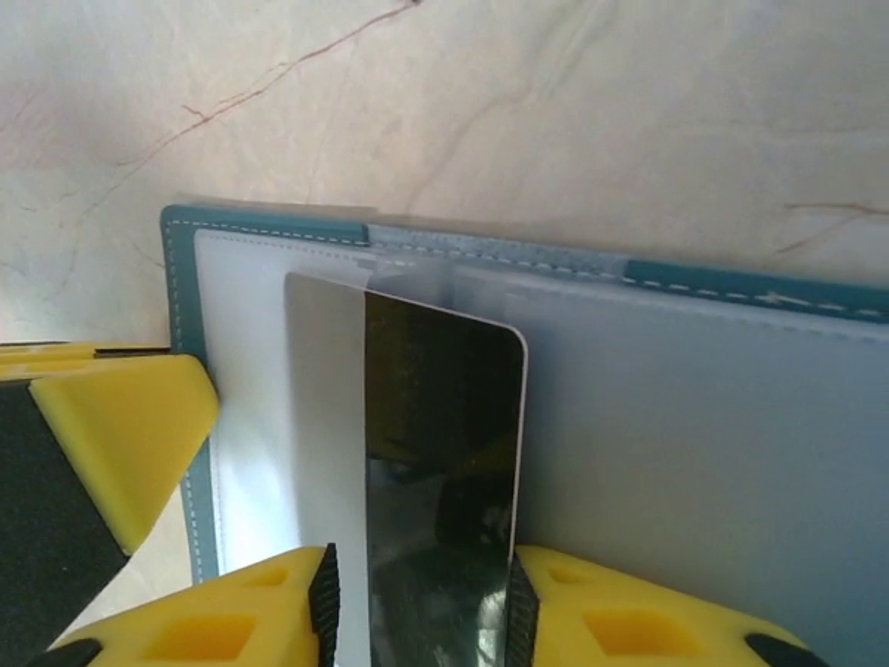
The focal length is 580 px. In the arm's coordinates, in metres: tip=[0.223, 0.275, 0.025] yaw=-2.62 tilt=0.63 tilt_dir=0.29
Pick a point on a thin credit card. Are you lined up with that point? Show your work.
Thin credit card: pixel (437, 376)
Going straight down, the gripper lands at: (448, 546)
Error right in the image ≈ -0.004 m
Error up in the image ≈ 0.030 m
Image right, in the arm's axes = (cos(yaw), sin(yaw)) = (cos(-2.62), sin(-2.62)) = (-0.867, -0.498)
Image up, in the arm's axes = (-sin(yaw), cos(yaw)) = (0.498, -0.867)
Move = error right · image right + error up · image up = -0.004 · (-0.867, -0.498) + 0.030 · (0.498, -0.867) = (0.018, -0.024) m
Goal = tip + move = (0.223, 0.275) + (0.018, -0.024) = (0.241, 0.251) m
Length of the move = √(0.018² + (-0.024)²) = 0.030 m
Lined up (within 0.02 m)? 0.030 ≥ 0.02, so no
